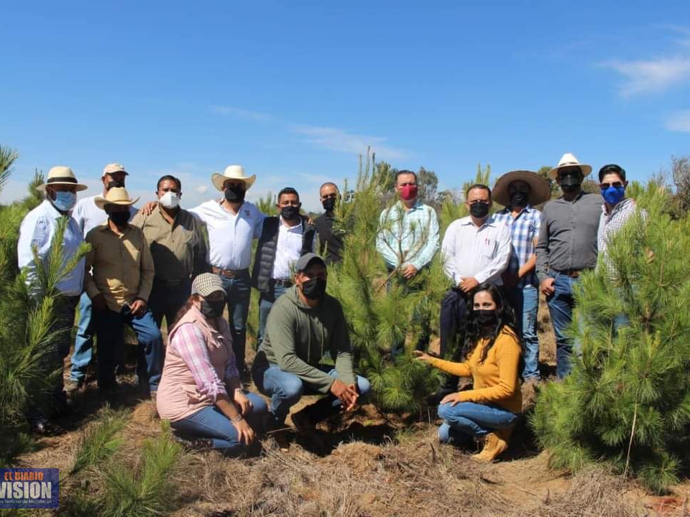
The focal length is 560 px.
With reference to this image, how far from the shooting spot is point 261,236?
514 cm

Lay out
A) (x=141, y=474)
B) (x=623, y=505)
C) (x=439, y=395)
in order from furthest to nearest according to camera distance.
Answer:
(x=439, y=395), (x=623, y=505), (x=141, y=474)

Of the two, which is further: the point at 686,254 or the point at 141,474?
the point at 686,254

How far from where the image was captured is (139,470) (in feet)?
8.87

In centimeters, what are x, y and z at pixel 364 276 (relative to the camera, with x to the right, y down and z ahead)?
(15, 14, 426)

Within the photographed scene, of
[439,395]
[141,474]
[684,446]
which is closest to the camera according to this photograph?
[141,474]

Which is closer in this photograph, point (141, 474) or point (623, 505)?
point (141, 474)

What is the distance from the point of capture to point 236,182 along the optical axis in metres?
5.07

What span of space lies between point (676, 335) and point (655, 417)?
0.50 meters

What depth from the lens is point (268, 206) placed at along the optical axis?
6.79 metres

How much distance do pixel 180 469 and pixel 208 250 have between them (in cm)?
231

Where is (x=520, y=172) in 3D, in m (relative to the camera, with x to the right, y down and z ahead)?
(1.65, -0.81, 5.28)

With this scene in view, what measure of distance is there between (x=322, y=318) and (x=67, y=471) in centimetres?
202

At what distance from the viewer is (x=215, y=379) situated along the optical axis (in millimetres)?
3616

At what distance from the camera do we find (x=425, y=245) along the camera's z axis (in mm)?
4358

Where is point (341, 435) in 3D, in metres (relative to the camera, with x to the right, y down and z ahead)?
(-0.03, 1.38, 4.37)

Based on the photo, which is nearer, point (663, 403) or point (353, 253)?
point (663, 403)

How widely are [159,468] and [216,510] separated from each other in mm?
759

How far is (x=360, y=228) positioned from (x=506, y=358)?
138 cm

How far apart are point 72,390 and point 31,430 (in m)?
0.92

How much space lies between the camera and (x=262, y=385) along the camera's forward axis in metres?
4.16

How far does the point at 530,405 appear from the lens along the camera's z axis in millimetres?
4712

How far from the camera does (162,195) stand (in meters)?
5.08
